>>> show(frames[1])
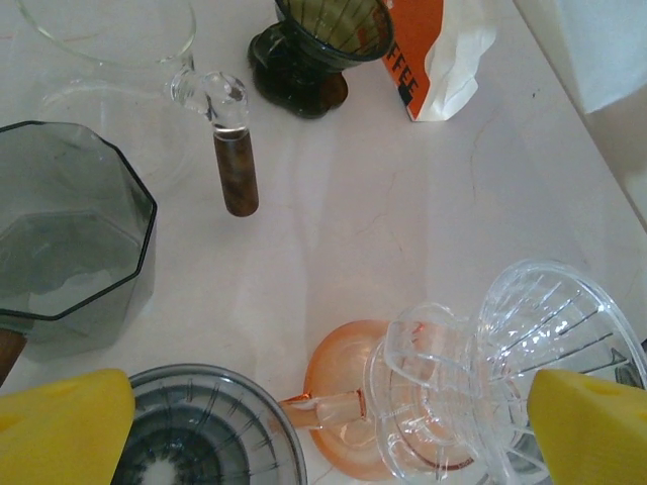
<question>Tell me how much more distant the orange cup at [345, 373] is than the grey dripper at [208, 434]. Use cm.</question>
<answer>8.5 centimeters</answer>
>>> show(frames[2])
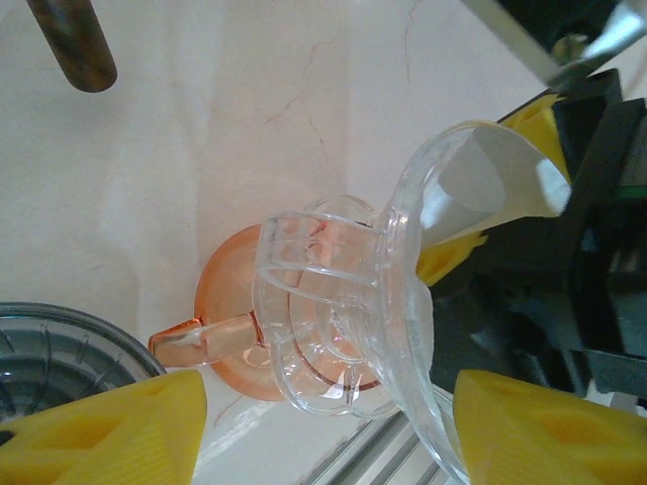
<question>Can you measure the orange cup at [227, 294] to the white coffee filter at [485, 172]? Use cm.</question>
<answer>15.8 centimeters</answer>
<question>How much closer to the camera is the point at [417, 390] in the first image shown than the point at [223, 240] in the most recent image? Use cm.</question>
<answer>4.0 centimeters</answer>
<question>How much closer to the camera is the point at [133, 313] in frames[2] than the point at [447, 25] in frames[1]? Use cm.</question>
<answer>14.3 centimeters</answer>
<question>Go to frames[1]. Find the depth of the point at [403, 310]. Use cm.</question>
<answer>33.0 centimeters</answer>
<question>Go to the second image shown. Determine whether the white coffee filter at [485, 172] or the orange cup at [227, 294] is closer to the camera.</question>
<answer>the white coffee filter</answer>
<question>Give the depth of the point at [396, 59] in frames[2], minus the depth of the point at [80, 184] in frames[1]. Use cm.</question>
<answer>14.8 centimeters</answer>
